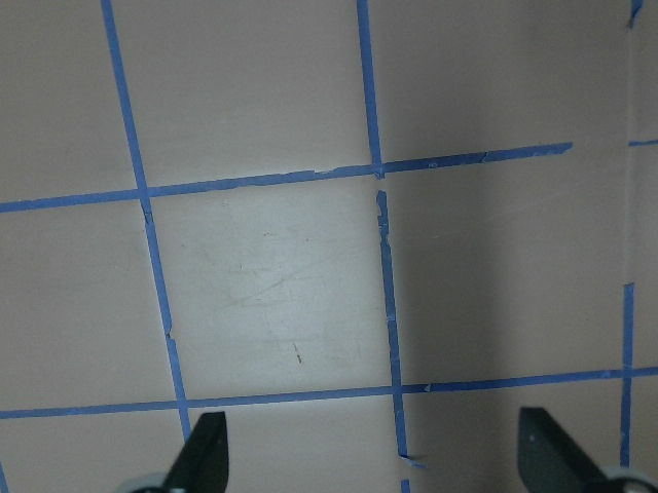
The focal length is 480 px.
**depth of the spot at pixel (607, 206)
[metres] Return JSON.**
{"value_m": 0.461}

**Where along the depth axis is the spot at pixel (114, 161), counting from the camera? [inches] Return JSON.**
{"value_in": 18.6}

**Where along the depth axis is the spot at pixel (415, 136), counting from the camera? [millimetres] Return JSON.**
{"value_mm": 453}

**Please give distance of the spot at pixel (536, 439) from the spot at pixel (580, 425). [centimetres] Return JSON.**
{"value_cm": 47.0}

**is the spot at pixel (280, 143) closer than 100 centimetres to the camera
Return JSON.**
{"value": true}

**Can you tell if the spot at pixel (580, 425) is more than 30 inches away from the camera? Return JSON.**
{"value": false}

